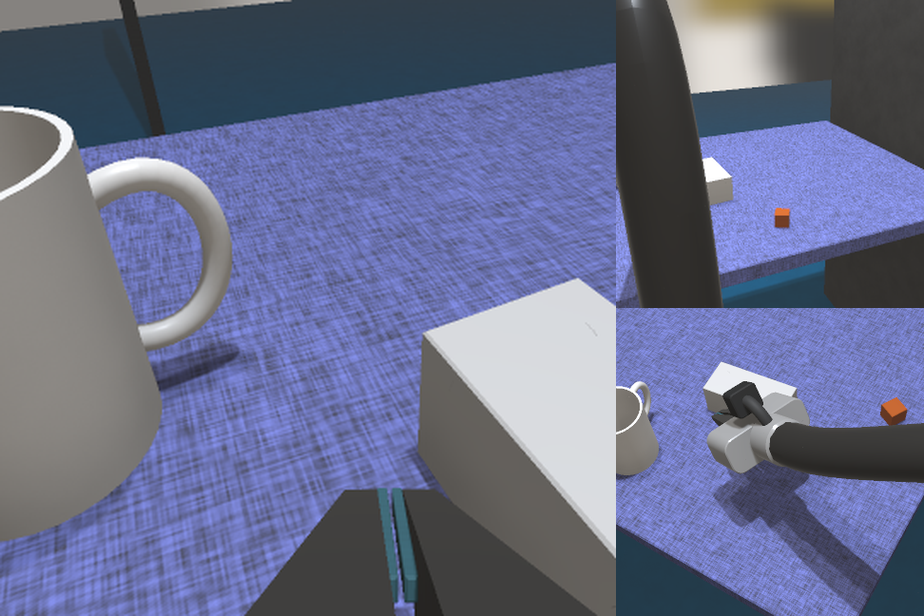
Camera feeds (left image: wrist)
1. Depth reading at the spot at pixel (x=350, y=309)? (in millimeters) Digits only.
252
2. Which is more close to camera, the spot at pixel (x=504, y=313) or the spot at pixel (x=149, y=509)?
spot at pixel (x=504, y=313)
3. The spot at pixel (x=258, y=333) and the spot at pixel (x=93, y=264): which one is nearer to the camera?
spot at pixel (x=93, y=264)
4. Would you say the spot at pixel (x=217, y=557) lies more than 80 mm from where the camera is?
Yes
